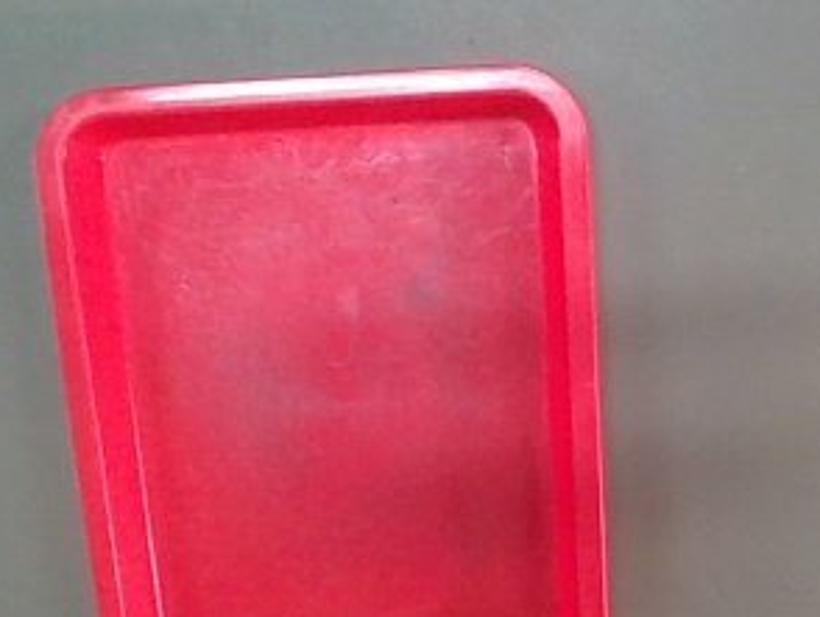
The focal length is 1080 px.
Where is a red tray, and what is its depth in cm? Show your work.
Location: (327, 302)
Edge pixels: (70, 413), (594, 383)
Span in the image = sqrt((594 - 70)^2 + (413 - 383)^2) = 525 px
Real span: about 26.3 cm
Distance = focal length * real span / span in the image = 1080 * 26.3 / 525 = 54.1 cm
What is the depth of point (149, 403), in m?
0.567
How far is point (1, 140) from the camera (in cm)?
53.9
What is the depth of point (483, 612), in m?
0.595
